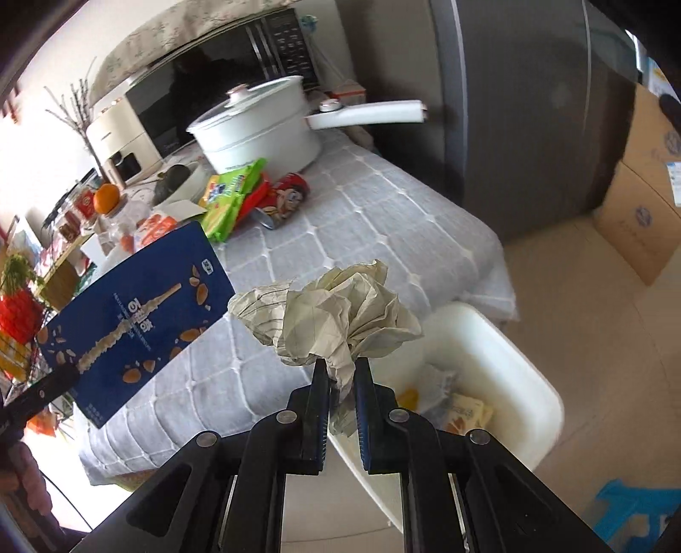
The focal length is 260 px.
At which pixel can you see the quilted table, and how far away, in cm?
[374, 221], 33.3 cm

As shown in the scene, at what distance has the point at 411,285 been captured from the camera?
0.869 ft

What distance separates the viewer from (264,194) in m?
0.342

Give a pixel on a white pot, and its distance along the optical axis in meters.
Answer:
[259,127], 0.341 meters

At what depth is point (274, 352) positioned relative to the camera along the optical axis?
0.264 m

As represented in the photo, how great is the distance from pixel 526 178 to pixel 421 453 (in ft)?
2.086

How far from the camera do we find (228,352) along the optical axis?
0.279 m

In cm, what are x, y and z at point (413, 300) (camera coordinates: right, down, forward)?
(7.1, 0.1, 25.7)

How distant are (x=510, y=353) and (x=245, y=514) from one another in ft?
0.999

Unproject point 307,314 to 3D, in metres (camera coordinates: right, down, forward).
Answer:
(-0.014, 0.006, 0.107)

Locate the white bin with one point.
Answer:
(510, 366)

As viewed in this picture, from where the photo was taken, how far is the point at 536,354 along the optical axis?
46.2 cm

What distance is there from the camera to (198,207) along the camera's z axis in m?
0.414

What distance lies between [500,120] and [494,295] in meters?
0.333

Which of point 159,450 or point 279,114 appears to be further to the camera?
point 279,114

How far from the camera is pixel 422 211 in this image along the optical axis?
1.048 feet

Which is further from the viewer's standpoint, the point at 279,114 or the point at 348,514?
the point at 348,514

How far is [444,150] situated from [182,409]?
0.619 m

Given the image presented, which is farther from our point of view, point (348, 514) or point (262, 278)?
point (348, 514)

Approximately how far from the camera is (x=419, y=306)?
257 mm
